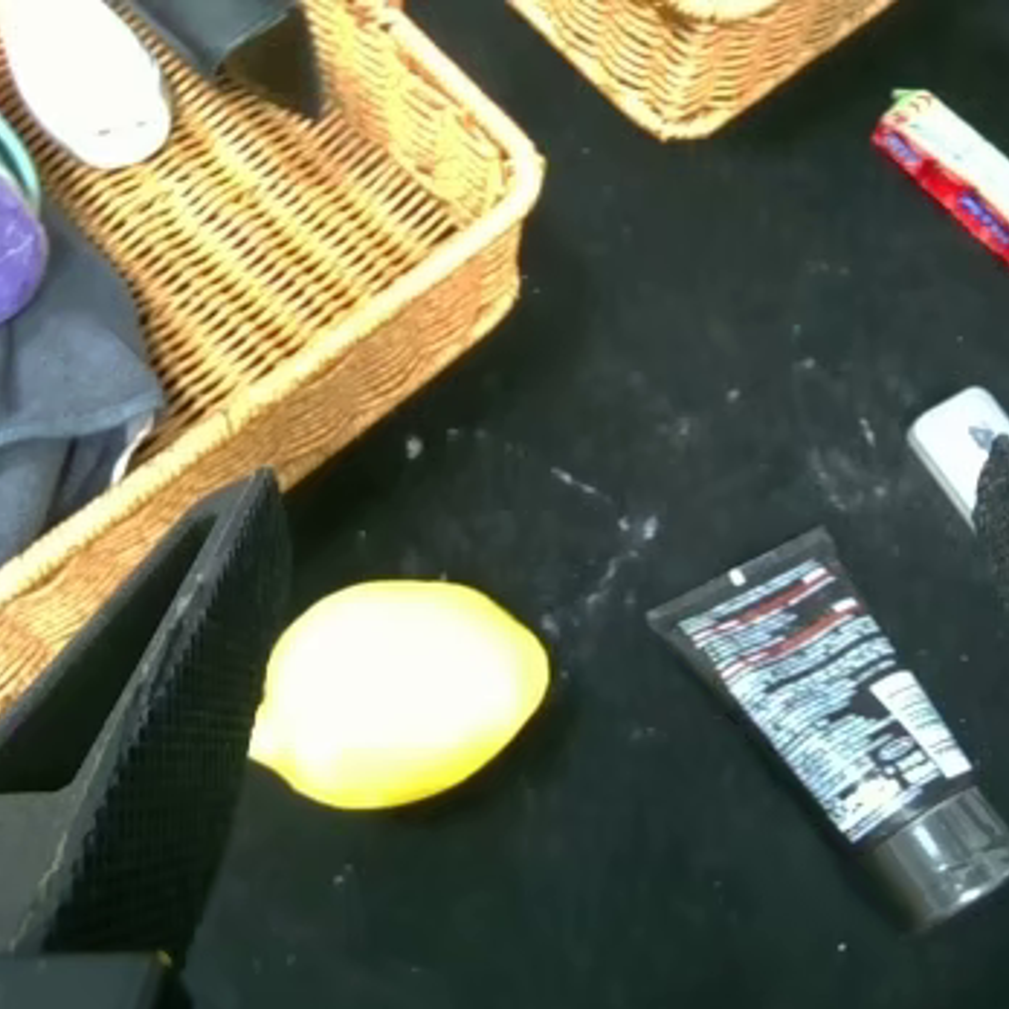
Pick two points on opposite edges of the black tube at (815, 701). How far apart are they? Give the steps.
Real span ≈ 12.9 cm
Opposite edges: (733, 570), (950, 916)
Span in pixels = √((950 − 733)² + (916 − 570)²) = 408 px
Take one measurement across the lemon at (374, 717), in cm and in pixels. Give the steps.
Real span ≈ 7.4 cm
Opposite edges: (313, 800), (471, 589)
Span in pixels = √((471 − 313)² + (800 − 589)²) = 264 px
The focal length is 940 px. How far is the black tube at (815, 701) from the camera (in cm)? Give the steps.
Distance from the camera = focal length × real span / span in pixels = 940 × 12.9 / 408 = 29.7 cm
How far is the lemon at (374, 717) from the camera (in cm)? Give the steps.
Distance from the camera = focal length × real span / span in pixels = 940 × 7.4 / 264 = 26.3 cm
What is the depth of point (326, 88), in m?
0.371
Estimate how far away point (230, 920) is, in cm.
28.1
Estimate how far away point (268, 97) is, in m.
0.347
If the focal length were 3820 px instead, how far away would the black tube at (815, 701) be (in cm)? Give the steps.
Distance from the camera = focal length × real span / span in pixels = 3820 × 12.9 / 408 = 120.8 cm
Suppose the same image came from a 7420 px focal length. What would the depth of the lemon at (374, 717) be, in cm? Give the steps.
Distance from the camera = focal length × real span / span in pixels = 7420 × 7.4 / 264 = 208.0 cm
